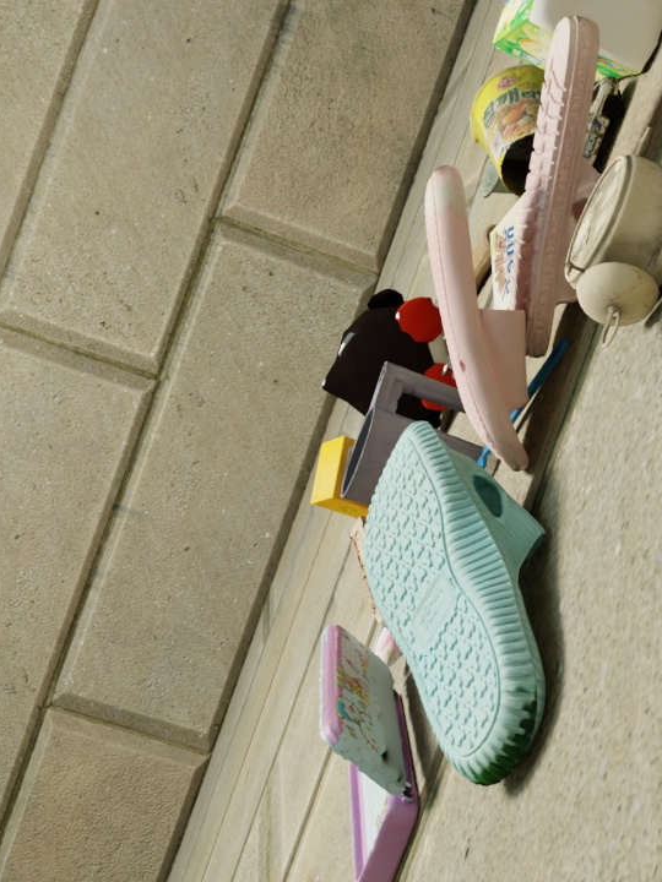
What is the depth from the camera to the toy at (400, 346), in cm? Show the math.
Edge pixels: (400, 293), (357, 410)
Physical size parallel to the image plane ≈ 13.7 cm
Apparent size = √((400 - 357)² + (410 - 293)²) = 125 px
Focal length ≈ 1120 px
Distance = focal length · physical size / apparent size = 1120 · 13.7 / 125 = 122.8 cm
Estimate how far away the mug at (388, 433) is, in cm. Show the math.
Edge pixels: (415, 372), (366, 505)
Physical size parallel to the image plane ≈ 12.1 cm
Apparent size = √((415 - 366)² + (505 - 372)²) = 142 px
Distance = focal length · physical size / apparent size = 1120 · 12.1 / 142 = 95.4 cm
